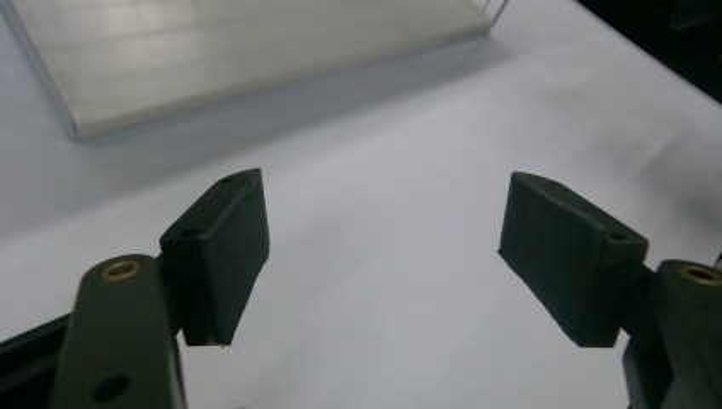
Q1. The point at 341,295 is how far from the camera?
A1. Depth: 0.200 m.

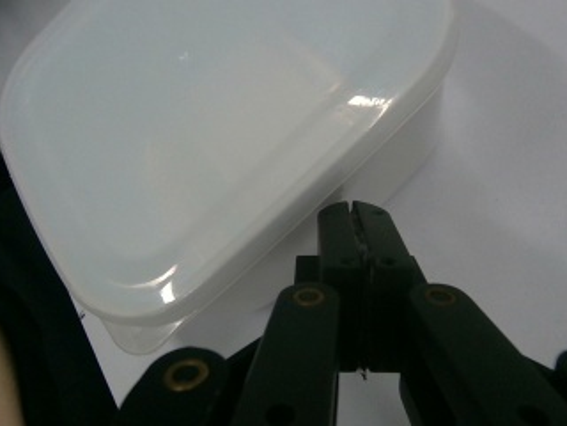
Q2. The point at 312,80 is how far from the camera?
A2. Depth: 0.094 m.

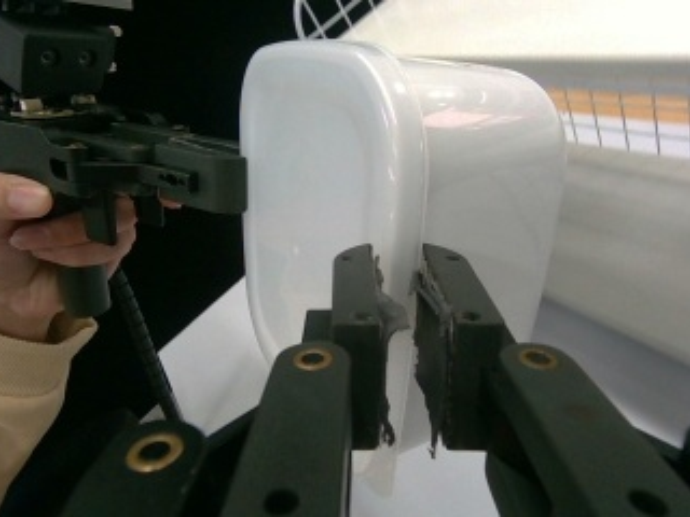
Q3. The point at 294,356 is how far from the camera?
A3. Depth: 0.070 m.

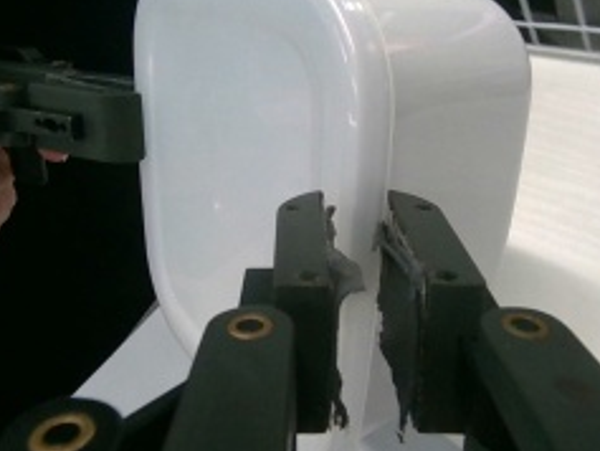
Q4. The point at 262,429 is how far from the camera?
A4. Depth: 0.054 m.

